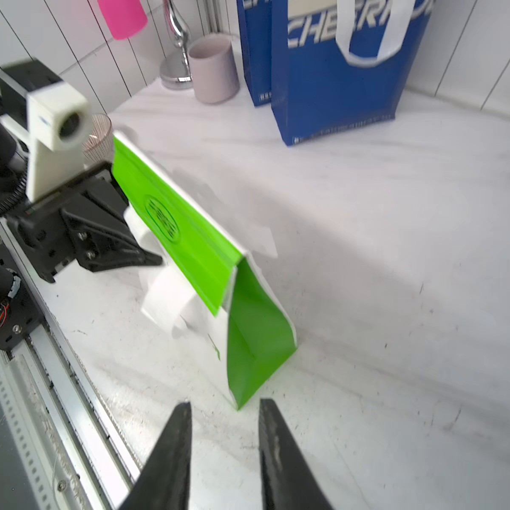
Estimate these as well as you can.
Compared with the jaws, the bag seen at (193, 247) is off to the left.
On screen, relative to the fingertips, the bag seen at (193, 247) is higher.
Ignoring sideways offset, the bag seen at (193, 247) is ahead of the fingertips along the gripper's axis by 6.0cm.
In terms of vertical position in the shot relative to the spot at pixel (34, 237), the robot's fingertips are further down.
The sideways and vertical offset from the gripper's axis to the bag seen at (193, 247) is 1.5cm to the left and 3.0cm up.
